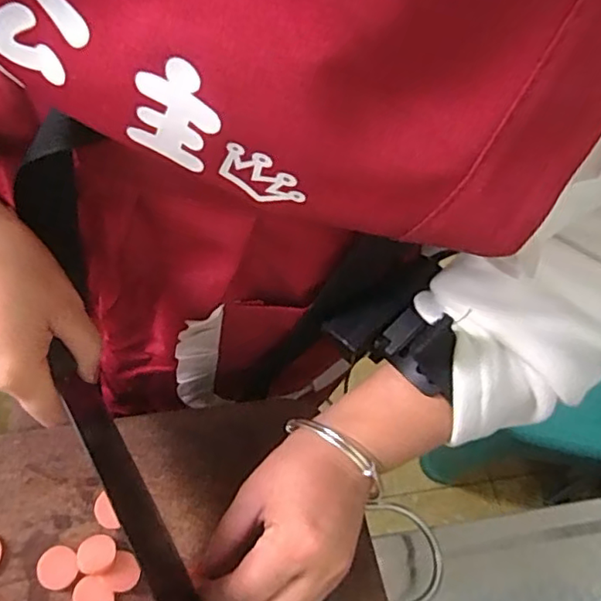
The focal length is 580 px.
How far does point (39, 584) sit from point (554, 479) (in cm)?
111.3

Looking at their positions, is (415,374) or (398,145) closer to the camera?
(398,145)

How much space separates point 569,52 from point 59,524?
12.47 inches

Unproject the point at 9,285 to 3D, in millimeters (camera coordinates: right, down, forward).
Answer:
(-127, -6, 232)

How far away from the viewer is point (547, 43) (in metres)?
0.161

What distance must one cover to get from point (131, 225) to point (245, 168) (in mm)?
123

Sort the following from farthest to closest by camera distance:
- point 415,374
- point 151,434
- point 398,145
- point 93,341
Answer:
point 151,434
point 415,374
point 93,341
point 398,145

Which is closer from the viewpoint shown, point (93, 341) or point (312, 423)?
point (93, 341)

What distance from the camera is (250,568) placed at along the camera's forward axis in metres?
0.270

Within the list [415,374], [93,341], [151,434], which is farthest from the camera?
[151,434]

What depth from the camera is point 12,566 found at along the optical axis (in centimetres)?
29.6

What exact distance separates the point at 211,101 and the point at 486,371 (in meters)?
0.186

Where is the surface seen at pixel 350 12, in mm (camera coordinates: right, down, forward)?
(9, -67, 146)

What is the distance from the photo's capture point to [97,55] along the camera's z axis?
0.589 feet

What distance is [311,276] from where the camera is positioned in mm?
331

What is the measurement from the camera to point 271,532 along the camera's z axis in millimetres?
274

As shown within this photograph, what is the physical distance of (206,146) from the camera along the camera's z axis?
0.640ft

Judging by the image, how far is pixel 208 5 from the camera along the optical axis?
0.510 feet

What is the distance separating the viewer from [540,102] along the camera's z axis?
0.556 feet

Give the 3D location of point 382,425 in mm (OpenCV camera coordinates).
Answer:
(37, 64, 308)

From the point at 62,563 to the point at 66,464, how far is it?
0.057 m

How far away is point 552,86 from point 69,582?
31.0 cm
